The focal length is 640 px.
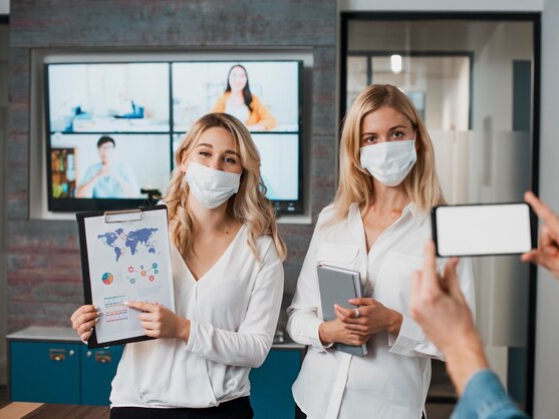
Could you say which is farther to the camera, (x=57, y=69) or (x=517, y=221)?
(x=57, y=69)

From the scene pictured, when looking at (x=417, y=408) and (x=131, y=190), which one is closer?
(x=417, y=408)

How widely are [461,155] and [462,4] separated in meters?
0.89

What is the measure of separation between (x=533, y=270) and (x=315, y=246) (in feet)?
7.23

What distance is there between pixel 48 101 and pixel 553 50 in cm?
288

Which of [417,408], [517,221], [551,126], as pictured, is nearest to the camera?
[517,221]

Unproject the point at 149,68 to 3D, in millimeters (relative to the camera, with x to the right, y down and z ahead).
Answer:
(-757, -818, 3711)

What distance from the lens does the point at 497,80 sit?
378 centimetres

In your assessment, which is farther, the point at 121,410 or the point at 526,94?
the point at 526,94

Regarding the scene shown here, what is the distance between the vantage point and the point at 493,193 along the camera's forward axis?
12.4 ft

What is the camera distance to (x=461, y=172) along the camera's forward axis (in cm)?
377

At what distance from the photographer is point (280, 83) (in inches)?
142

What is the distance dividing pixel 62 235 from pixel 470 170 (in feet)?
8.02

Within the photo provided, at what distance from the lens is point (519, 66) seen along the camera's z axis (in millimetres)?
3760

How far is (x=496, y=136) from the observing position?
378 cm

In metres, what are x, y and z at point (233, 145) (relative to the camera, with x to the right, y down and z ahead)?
(-0.15, -0.21, 2.11)

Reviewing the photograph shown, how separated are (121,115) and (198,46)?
0.60 meters

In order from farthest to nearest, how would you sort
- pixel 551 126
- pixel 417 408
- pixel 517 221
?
pixel 551 126, pixel 417 408, pixel 517 221

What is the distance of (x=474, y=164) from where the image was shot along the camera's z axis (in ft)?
12.4

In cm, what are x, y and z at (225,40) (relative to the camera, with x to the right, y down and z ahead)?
(-31, -95, 360)

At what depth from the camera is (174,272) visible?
2.01 metres

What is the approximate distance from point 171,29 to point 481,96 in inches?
73.2

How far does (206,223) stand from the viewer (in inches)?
84.4
